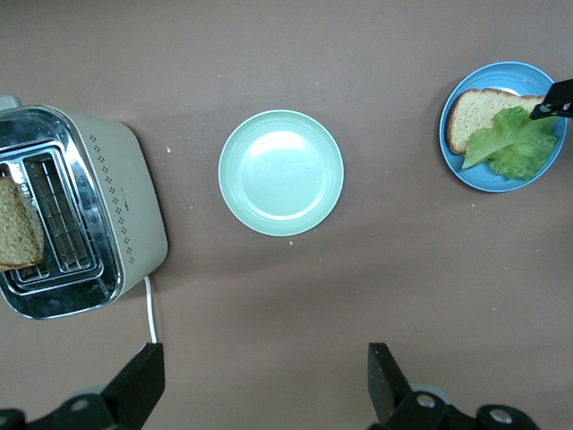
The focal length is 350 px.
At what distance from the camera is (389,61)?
1.788 ft

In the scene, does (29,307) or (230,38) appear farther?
(230,38)

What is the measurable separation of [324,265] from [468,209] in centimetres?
26.1

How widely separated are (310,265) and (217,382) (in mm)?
281

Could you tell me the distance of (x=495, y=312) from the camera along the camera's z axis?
0.611 meters

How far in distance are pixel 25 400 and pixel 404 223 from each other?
2.501ft

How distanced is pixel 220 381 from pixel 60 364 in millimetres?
295

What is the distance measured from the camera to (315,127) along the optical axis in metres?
0.542

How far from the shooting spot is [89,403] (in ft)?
0.341

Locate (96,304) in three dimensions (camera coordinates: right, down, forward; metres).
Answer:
(-0.236, 0.104, 0.420)

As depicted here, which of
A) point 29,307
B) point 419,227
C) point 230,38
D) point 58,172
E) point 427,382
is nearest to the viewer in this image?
point 58,172

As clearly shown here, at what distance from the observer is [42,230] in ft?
1.332

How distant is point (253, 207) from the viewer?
22.64 inches

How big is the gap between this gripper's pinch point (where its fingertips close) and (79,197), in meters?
0.339

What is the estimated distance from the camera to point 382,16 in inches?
21.04

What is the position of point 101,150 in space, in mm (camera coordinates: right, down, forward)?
(-235, -85, 431)

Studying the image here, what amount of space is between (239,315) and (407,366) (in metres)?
0.320

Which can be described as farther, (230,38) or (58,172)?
(230,38)

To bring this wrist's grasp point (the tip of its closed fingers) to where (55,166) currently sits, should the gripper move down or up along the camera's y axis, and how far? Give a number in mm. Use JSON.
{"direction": "up", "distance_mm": 123}

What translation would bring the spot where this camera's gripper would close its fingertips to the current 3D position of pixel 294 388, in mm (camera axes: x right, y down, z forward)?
(19, 250, 472)

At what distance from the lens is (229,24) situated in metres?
0.536

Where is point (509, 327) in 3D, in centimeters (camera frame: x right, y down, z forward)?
(39.4, 19.4, 61.5)

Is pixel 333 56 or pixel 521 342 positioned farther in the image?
pixel 521 342

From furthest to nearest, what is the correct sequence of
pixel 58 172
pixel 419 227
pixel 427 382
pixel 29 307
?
pixel 427 382 → pixel 419 227 → pixel 29 307 → pixel 58 172

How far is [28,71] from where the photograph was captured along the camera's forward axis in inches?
21.57

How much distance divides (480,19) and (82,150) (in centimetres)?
60.0

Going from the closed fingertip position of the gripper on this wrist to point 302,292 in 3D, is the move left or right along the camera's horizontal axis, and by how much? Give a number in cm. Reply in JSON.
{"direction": "right", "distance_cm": 3.3}
